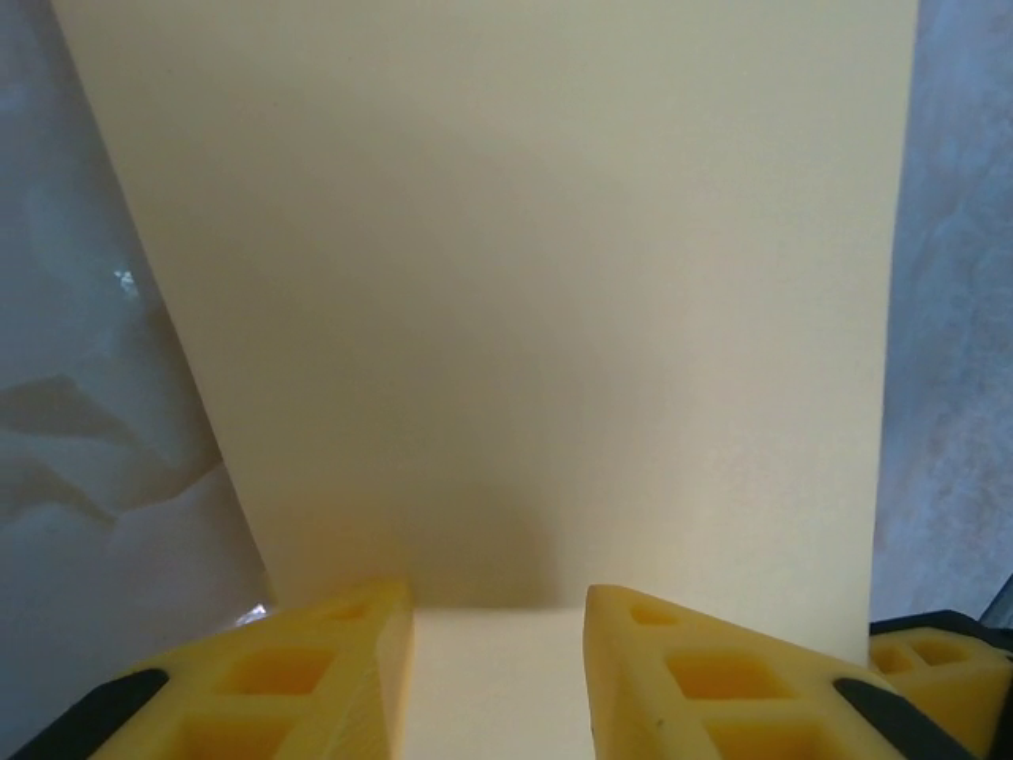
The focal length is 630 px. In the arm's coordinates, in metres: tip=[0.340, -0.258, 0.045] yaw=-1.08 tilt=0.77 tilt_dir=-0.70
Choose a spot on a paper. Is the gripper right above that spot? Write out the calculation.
Paper: pixel (507, 287)
Spot straight below the gripper: (453, 582)
Gap right in the image ≈ 0.007 m
Gap up in the image ≈ 0.047 m
Image right, in the arm's axes = (cos(yaw), sin(yaw)) = (cos(-1.08), sin(-1.08)) = (0.471, -0.882)
Image up, in the arm's axes = (-sin(yaw), cos(yaw)) = (0.882, 0.471)
Move = gap right × image right + gap up × image up = 0.007 × (0.471, -0.882) + 0.047 × (0.882, 0.471) = (0.045, 0.016) m
Goal = tip + move = (0.340, -0.258) + (0.045, 0.016) = (0.385, -0.242) m
Length of the move = √(0.045² + 0.016²) = 0.048 m
Lined up (within 0.02 m)? 0.048 ≥ 0.02, so no
